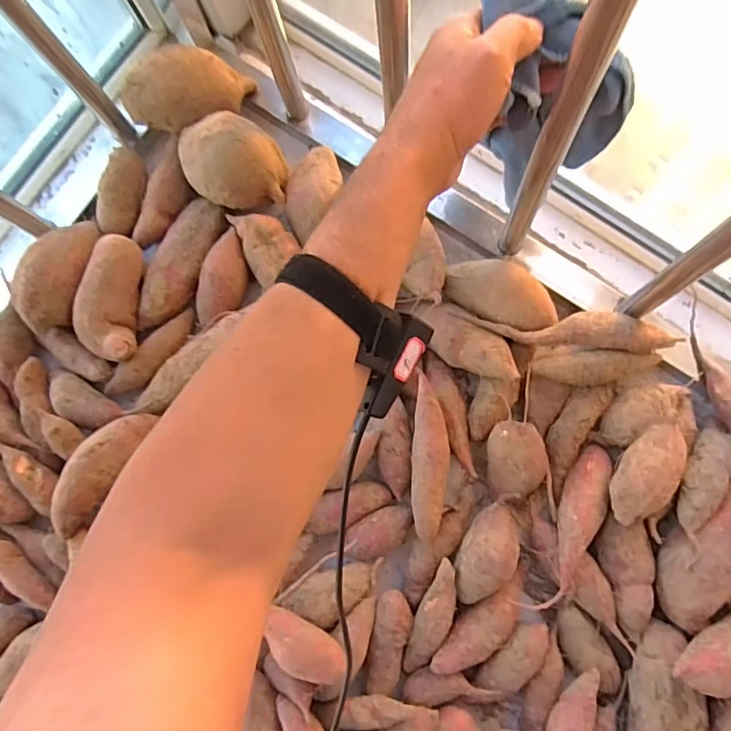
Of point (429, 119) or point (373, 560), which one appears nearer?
point (429, 119)

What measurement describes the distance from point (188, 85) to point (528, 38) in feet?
1.111

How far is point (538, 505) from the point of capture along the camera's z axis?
514 millimetres

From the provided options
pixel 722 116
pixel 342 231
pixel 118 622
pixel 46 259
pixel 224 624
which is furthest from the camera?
pixel 46 259

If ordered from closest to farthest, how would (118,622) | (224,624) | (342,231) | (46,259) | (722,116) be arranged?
(118,622)
(224,624)
(342,231)
(722,116)
(46,259)

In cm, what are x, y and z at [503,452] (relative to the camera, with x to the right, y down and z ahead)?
(12.2, 7.8, 48.2)

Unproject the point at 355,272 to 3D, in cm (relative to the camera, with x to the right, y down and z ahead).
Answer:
(-0.4, -4.7, 29.1)

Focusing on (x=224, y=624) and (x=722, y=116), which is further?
(x=722, y=116)

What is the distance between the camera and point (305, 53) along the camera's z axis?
633 mm

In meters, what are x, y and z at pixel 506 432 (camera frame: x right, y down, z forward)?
(0.125, 0.060, 0.480)

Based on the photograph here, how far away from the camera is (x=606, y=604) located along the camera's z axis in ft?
1.516

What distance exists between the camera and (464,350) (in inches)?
19.62

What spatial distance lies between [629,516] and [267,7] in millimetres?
502

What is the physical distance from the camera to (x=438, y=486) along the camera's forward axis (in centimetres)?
48.1

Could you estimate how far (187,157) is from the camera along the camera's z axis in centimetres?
54.4

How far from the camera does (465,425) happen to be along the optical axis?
507 mm

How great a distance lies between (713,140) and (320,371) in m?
0.414

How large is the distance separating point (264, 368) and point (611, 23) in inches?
9.24

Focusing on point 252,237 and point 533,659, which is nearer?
point 533,659

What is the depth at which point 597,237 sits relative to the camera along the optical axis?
0.561 meters

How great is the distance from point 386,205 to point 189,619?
0.221 metres

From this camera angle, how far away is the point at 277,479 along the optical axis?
25.6 centimetres

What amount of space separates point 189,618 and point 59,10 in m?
0.584
